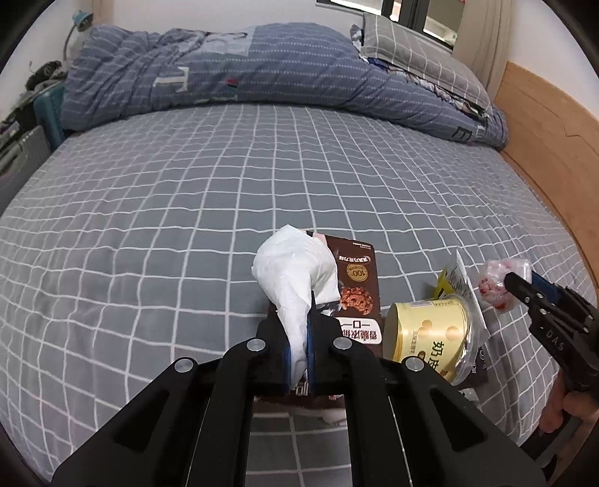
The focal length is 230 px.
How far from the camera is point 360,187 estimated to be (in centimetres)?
37.1

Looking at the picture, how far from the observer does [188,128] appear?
48.5cm

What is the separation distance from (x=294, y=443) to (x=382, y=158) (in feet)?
1.732

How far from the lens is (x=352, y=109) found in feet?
2.193

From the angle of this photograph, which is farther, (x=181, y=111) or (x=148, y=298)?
(x=181, y=111)

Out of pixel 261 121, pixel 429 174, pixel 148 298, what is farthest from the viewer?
pixel 261 121

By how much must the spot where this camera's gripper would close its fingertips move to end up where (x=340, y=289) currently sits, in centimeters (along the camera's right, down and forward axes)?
(3.4, -0.1, 4.9)

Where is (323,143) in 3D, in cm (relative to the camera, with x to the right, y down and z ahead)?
(6.0, -23.2, 48.1)

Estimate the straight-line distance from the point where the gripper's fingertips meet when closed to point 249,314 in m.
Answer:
0.090

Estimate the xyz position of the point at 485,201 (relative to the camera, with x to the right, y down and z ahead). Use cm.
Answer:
(46.9, -11.1, 42.5)

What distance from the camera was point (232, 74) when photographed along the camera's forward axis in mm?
517

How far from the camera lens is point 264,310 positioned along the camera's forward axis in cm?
21.0

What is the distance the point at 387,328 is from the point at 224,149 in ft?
1.357

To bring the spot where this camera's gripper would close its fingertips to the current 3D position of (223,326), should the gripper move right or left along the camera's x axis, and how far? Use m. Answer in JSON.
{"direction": "left", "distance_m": 0.066}

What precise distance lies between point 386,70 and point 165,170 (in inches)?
30.74

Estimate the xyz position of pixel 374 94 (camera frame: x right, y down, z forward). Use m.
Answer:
(0.250, -0.490, 0.598)

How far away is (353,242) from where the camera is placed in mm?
217

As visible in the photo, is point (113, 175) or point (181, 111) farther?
point (181, 111)

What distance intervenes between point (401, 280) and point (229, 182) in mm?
279

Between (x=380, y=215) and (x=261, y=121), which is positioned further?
(x=261, y=121)

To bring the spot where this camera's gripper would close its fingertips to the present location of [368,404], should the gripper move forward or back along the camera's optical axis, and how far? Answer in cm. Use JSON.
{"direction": "back", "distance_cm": 8.4}

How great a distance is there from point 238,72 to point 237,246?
57.8 centimetres

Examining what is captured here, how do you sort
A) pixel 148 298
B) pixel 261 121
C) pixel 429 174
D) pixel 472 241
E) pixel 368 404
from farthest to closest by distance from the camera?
pixel 261 121
pixel 429 174
pixel 472 241
pixel 148 298
pixel 368 404

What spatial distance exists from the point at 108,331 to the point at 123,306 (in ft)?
0.110

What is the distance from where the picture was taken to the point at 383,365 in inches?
2.70

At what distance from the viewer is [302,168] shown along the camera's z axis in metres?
0.390

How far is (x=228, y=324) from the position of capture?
0.194 m
